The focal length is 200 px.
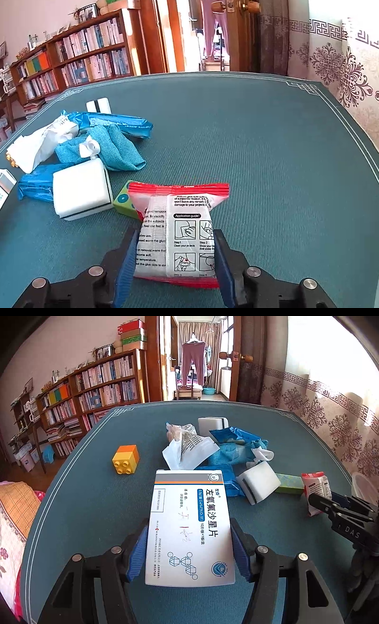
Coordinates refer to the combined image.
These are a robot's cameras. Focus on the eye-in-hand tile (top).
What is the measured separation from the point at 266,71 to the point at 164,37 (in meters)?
0.883

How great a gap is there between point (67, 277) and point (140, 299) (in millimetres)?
65

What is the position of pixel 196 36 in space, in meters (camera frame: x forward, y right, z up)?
(2.658, 0.144, 1.825)

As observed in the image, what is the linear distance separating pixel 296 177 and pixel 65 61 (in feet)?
6.032

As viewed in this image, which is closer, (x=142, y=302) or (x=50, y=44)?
(x=142, y=302)

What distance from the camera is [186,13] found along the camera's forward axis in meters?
2.320

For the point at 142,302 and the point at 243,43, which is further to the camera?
the point at 243,43

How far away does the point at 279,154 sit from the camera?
8.17 inches

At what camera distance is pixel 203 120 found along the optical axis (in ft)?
0.905

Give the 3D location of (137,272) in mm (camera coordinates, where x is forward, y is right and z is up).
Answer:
(90, -28, -63)

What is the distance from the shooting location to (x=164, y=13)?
50.42 inches

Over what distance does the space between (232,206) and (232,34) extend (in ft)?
2.129

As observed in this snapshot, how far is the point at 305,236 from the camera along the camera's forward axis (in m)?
0.128

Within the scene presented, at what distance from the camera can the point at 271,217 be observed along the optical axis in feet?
0.481

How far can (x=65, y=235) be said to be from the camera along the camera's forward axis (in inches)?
5.62

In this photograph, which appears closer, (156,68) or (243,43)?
(243,43)

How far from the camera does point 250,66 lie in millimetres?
825

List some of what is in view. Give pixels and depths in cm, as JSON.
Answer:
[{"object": "green table", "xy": [270, 145], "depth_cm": 22.2}, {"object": "red-edged packet", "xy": [180, 230], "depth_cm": 10.5}]
